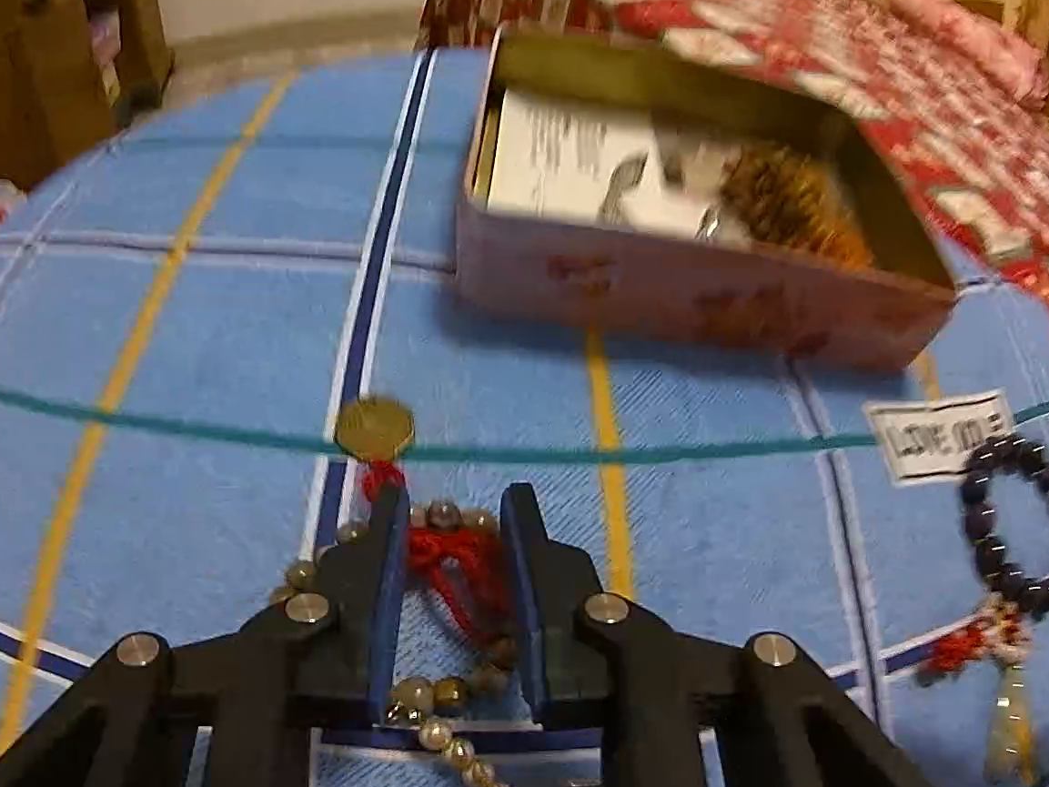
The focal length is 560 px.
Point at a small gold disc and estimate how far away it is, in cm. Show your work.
Pixel: (376, 426)
Edge pixels: (335, 428), (414, 428)
Apparent span = 414 - 335 = 79 px
Real span ~ 2.3 cm
Depth = focal length * real span / apparent span = 560 * 2.3 / 79 = 16.3 cm
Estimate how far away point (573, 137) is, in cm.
25.7
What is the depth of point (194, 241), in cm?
20.3
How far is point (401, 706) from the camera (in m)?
0.11
